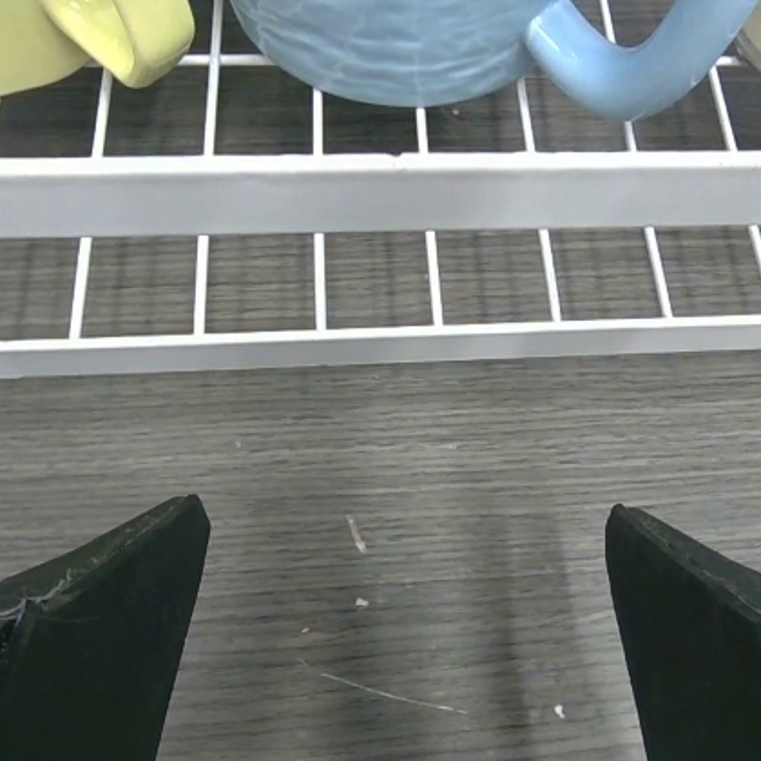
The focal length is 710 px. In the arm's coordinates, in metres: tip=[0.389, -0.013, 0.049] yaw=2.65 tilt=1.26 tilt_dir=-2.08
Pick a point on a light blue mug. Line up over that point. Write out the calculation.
Light blue mug: pixel (388, 53)
Spot straight below the gripper: (397, 557)
Error right in the image ≈ -0.006 m
Error up in the image ≈ 0.100 m
Image right, in the arm's axes = (cos(yaw), sin(yaw)) = (cos(2.65), sin(2.65)) = (-0.882, 0.472)
Image up, in the arm's axes = (-sin(yaw), cos(yaw)) = (-0.472, -0.882)
Move = error right × image right + error up × image up = -0.006 × (-0.882, 0.472) + 0.100 × (-0.472, -0.882) = (-0.042, -0.091) m
New position = tip + move = (0.389, -0.013) + (-0.042, -0.091) = (0.347, -0.104) m
Distance to move = √((-0.042)² + (-0.091)²) = 0.100 m
Already lined up (within 0.02 m)? 0.100 ≥ 0.02, so no
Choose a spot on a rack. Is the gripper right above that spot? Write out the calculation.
Rack: pixel (428, 191)
Spot straight below the gripper: (397, 557)
Error right in the image ≈ 0.000 m
Error up in the image ≈ 0.027 m
Image right, in the arm's axes = (cos(yaw), sin(yaw)) = (cos(2.65), sin(2.65)) = (-0.882, 0.472)
Image up, in the arm's axes = (-sin(yaw), cos(yaw)) = (-0.472, -0.882)
Move = error right × image right + error up × image up = 0.000 × (-0.882, 0.472) + 0.027 × (-0.472, -0.882) = (-0.013, -0.024) m
New position = tip + move = (0.389, -0.013) + (-0.013, -0.024) = (0.376, -0.037) m
Distance to move = √((-0.013)² + (-0.024)²) = 0.027 m
Lined up (within 0.02 m)? 0.027 ≥ 0.02, so no
